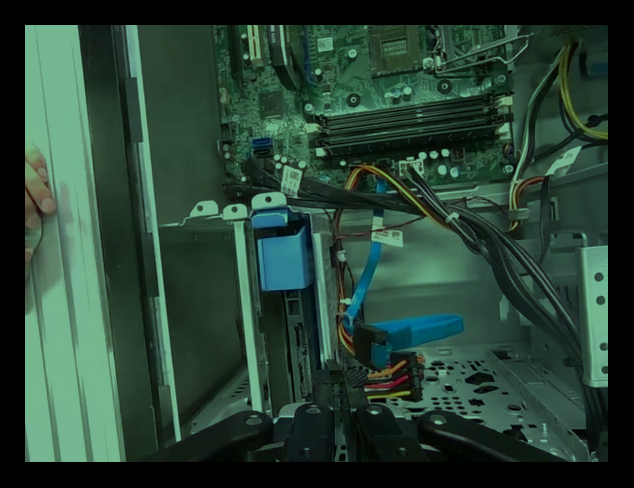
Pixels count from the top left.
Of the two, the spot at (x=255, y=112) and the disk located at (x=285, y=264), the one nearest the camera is the disk located at (x=285, y=264).
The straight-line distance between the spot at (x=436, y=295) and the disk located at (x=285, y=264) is 0.191 metres.
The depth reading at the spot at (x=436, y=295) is 0.320 metres.
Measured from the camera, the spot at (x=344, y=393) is 0.138 metres away.
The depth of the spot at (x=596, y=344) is 0.153 metres.
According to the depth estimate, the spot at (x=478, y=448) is 0.093 metres from the camera.
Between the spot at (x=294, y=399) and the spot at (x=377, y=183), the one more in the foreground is the spot at (x=294, y=399).
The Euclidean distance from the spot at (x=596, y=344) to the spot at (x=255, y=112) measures 0.290 metres.
